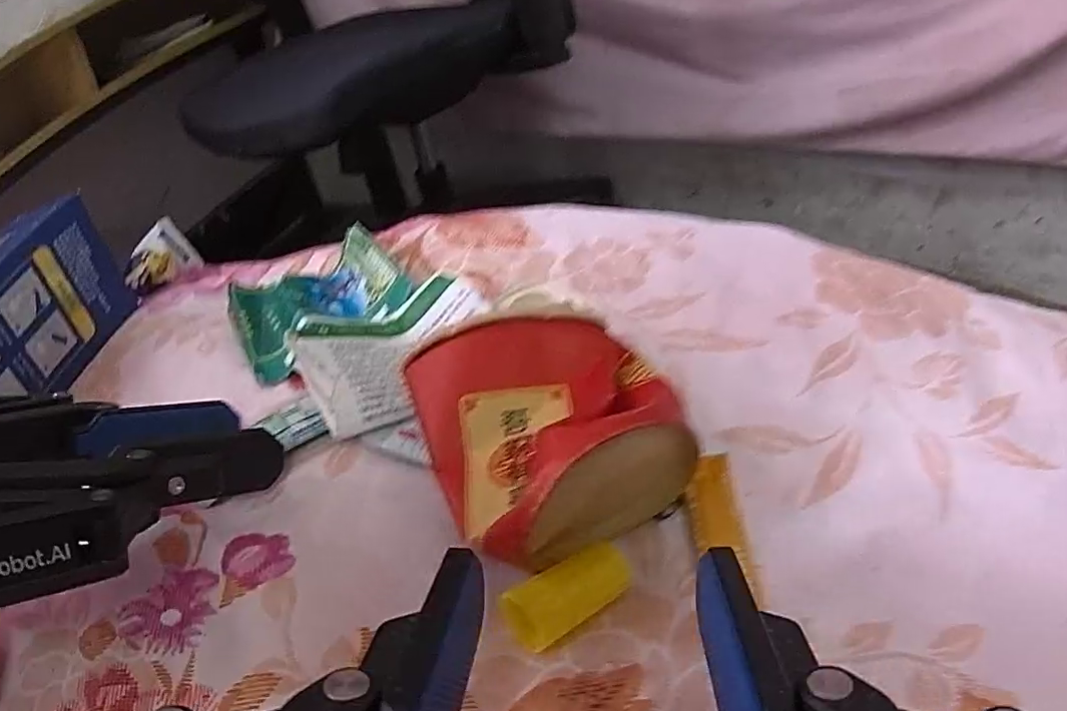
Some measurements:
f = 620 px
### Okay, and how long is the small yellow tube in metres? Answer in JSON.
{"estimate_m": 0.032}

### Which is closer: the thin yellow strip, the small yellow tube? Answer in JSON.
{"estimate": "small yellow tube"}

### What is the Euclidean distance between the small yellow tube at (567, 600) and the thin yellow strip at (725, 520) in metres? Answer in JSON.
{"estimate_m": 0.051}

